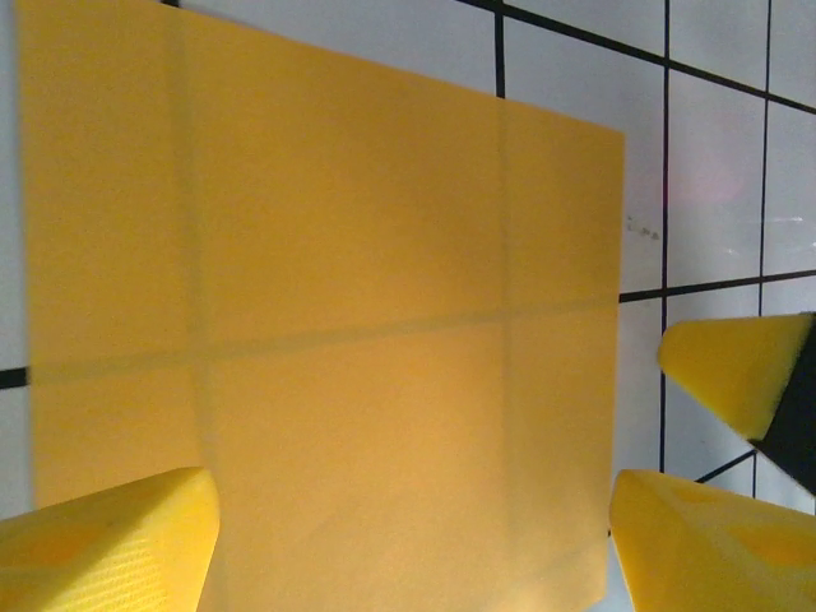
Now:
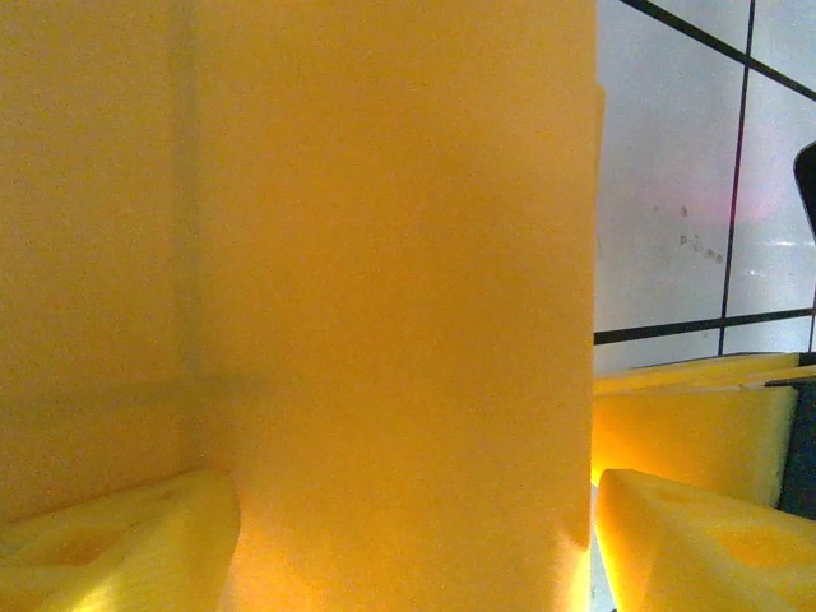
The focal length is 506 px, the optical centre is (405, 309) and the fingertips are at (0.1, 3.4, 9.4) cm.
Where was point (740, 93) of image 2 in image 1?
[661, 92]
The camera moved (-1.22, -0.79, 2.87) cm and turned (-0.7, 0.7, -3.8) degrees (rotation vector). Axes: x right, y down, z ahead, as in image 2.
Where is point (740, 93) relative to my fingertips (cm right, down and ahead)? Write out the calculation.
In image 1: (661, 92)
Lens distortion: small
Corrected for the turn = (661, 92) rotated by (0.7, -0.7, 3.8) degrees = (669, 103)
Parallax in x = 669 - 740 = -71 px
Pixels from centre = 669 - 405 = 264 px
Depth = (focal length · move right - pixels from centre · move ahead) / parallax = (506 · (-1.22) - 264 · 2.87) / (-71) = (-617.32 - 757.68) / (-71) = -1375 / (-71) = 19.4 cm
Right of the camera ≈ 13.0 cm
Down from the camera ≈ -8.4 cm
From the fingertips = (right, down, depth) - fingertips = (13.0, -8.4, 19.4) - (0.1, 3.4, 9.4) = (12.9, -11.8, 10.0) cm
Would the fingertips close on that exact spot? no
